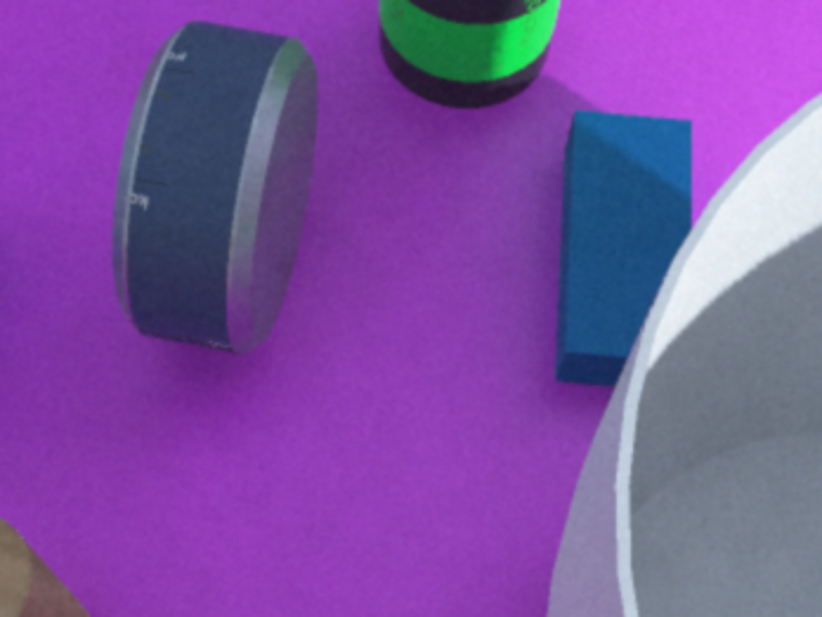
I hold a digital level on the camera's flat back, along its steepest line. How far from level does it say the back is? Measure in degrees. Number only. 26
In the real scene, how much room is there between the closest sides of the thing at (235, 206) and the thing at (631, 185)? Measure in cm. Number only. 8
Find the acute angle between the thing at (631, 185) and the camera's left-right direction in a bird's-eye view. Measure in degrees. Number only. 85
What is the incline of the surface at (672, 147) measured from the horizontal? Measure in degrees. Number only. 0
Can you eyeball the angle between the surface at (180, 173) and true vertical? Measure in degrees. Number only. 63
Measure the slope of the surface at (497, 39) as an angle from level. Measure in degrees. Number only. 90
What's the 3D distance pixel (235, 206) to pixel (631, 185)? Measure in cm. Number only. 13
